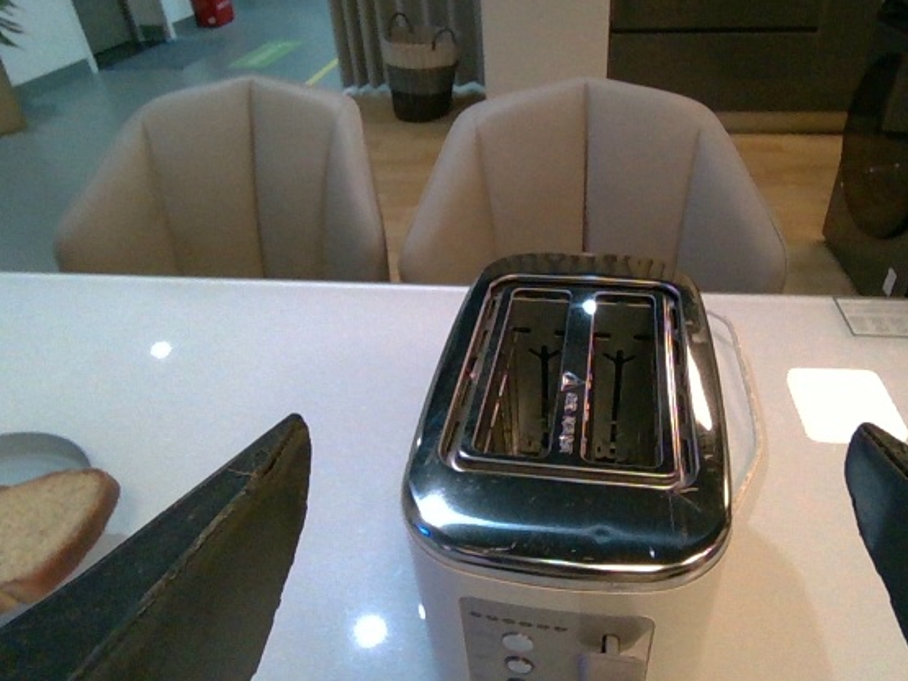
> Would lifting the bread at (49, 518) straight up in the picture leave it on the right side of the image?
no
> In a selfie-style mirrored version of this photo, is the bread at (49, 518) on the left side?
no
